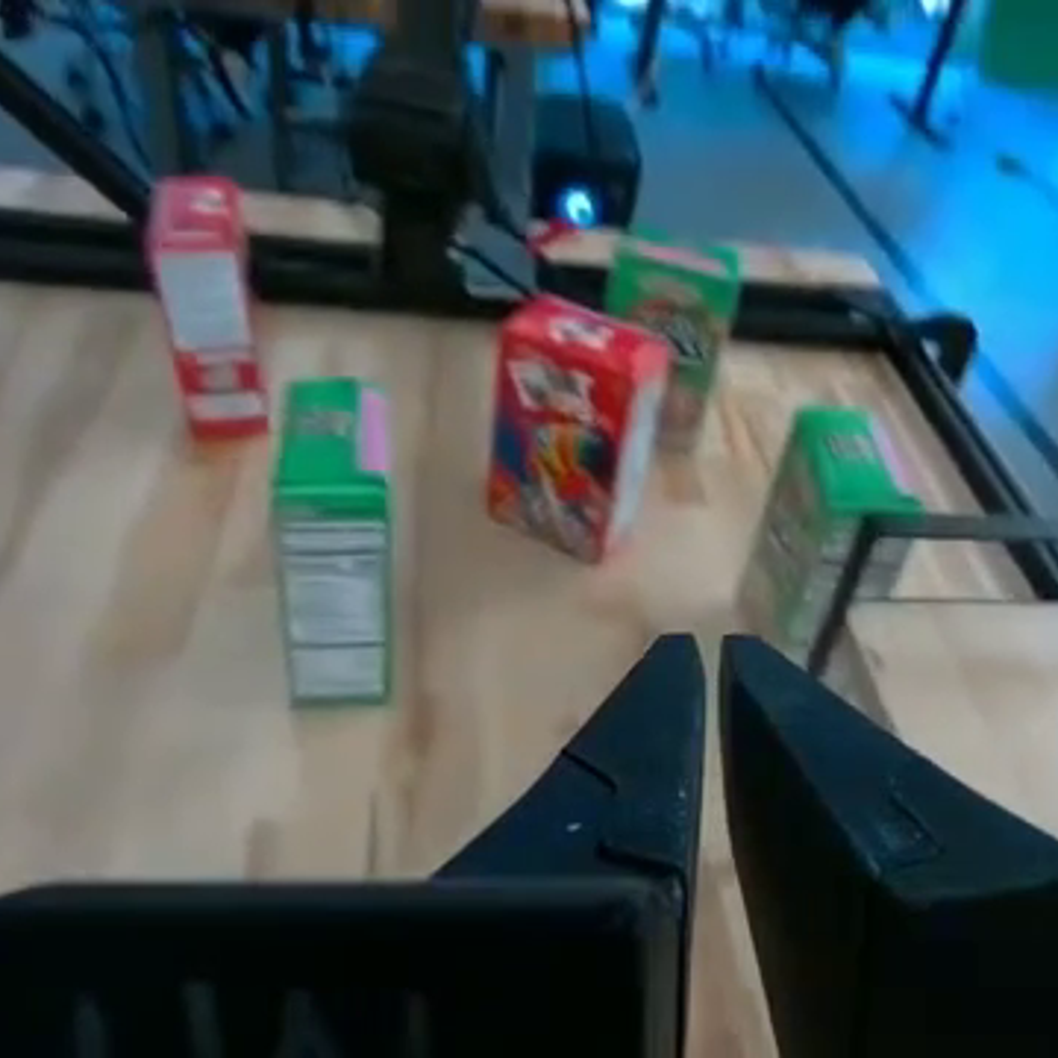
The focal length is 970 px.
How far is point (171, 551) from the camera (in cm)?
46.9
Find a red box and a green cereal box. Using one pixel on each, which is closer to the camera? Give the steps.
Red box: at (580, 365), depth ≈ 44.7 cm
Green cereal box: at (333, 533), depth ≈ 35.2 cm
Comparison: 35.2 < 44.7
Closer: green cereal box
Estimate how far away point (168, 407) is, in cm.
55.8
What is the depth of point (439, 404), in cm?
60.5
